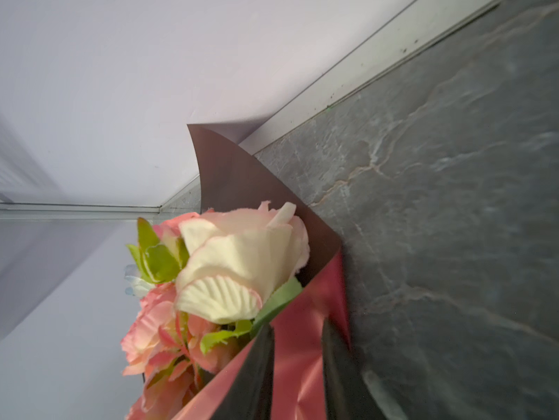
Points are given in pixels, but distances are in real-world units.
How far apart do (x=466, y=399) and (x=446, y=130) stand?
0.075 m

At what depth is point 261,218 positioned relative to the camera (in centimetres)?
10.9

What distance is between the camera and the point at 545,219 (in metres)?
0.052

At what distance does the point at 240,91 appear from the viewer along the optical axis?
0.154 meters

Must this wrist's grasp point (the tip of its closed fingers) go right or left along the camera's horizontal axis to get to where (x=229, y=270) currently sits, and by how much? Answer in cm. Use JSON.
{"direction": "left", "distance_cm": 2.6}

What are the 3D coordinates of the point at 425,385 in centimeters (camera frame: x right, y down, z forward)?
(4.8, 5.4, 7.5)

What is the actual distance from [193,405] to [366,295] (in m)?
0.075

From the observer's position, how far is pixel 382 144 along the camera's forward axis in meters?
0.090

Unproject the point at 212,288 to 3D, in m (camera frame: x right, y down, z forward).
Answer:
(-0.027, 0.030, 0.099)

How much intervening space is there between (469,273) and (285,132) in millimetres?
116

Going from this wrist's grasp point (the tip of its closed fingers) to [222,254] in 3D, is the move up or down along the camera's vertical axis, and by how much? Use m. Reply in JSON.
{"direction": "up", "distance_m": 0.030}

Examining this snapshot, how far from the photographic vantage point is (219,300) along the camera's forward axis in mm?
100

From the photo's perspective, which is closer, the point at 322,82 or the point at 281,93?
the point at 322,82

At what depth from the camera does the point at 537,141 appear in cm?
5.3

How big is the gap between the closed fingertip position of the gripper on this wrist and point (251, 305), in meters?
0.021

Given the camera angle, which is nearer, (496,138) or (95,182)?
(496,138)

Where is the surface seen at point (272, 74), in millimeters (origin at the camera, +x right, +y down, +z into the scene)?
(-4, -74, 135)

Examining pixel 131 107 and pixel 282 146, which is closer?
pixel 282 146

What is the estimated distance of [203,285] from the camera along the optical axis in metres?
0.099

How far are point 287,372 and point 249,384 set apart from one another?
3.5cm

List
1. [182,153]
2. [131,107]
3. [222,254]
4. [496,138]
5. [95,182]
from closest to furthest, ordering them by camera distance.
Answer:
[496,138]
[222,254]
[131,107]
[182,153]
[95,182]

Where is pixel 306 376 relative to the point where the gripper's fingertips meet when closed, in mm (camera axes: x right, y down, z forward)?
(5, 16, 1)

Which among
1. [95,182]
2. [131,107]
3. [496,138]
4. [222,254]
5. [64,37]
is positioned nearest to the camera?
[496,138]

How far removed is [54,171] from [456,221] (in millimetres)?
465

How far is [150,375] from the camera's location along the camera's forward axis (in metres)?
0.118

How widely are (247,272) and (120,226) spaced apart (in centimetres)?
71.5

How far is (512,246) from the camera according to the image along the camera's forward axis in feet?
0.188
